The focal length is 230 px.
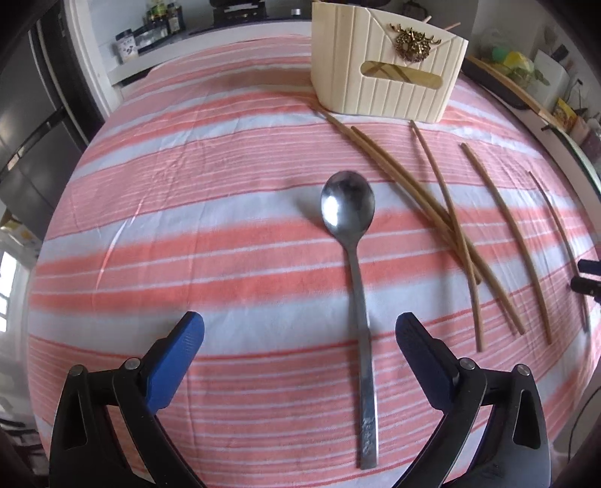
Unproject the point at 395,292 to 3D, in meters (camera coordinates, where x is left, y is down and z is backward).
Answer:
(-0.057, 0.026, -0.128)

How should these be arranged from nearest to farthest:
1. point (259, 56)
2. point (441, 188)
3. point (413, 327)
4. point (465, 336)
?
point (413, 327) < point (465, 336) < point (441, 188) < point (259, 56)

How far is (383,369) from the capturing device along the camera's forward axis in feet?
0.35

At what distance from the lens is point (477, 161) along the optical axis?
0.19m

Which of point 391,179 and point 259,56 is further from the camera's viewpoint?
point 259,56

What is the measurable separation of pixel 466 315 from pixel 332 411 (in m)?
0.10

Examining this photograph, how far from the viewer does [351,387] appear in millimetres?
103

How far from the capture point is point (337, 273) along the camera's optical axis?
5.27 inches

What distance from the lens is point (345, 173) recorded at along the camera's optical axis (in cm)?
13.9

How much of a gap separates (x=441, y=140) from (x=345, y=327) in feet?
0.75

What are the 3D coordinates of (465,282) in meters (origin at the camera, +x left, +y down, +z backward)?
(-0.115, 0.023, -0.129)

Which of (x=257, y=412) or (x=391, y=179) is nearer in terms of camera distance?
(x=257, y=412)

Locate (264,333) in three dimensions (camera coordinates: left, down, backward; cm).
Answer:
(1.8, 4.5, -11.7)

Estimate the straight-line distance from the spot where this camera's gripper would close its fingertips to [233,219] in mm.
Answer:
73

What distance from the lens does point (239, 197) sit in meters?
0.16

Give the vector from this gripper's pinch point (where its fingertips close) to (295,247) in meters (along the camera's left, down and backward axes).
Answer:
(0.002, -0.036, -0.011)

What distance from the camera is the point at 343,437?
89mm

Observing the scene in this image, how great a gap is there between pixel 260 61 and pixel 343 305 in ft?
1.40

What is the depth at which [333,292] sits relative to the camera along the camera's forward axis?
128 millimetres

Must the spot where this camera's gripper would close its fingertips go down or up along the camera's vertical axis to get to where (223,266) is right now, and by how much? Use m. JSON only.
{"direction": "up", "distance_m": 0.024}

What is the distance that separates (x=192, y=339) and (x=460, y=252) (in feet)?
0.57

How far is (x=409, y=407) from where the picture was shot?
0.10m

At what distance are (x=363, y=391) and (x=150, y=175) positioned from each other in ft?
0.77

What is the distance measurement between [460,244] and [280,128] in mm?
184

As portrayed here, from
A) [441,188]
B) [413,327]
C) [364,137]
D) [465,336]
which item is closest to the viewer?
[413,327]

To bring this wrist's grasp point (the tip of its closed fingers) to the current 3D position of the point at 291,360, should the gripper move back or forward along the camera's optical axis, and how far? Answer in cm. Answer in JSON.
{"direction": "back", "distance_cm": 2.0}

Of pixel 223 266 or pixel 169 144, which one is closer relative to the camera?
pixel 223 266
